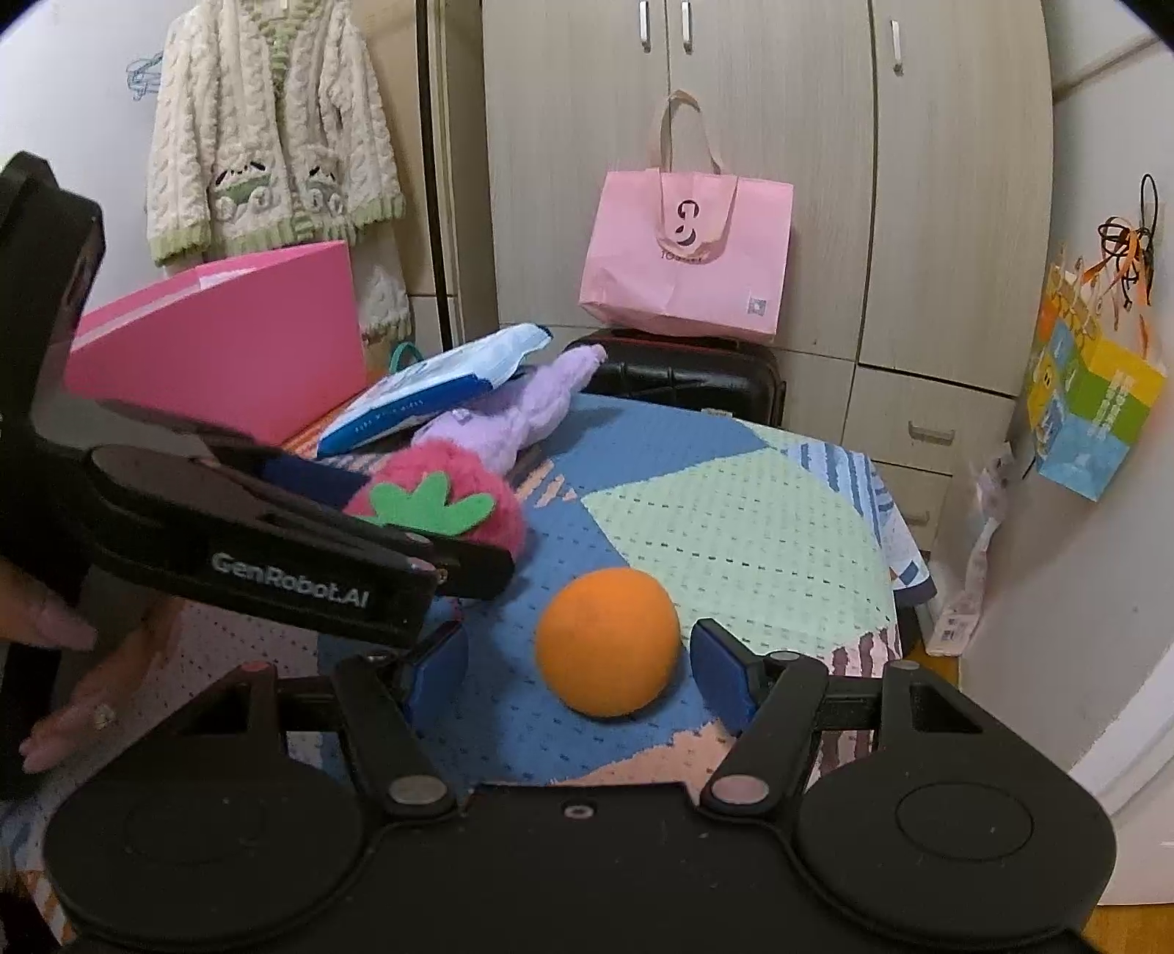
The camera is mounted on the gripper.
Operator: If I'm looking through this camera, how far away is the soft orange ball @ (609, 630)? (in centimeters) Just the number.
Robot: 13.9
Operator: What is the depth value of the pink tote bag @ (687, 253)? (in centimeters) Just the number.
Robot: 76.1
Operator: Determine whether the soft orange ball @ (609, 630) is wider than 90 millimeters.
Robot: Nope
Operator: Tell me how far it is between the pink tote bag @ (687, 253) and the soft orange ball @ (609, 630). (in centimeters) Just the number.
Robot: 76.8
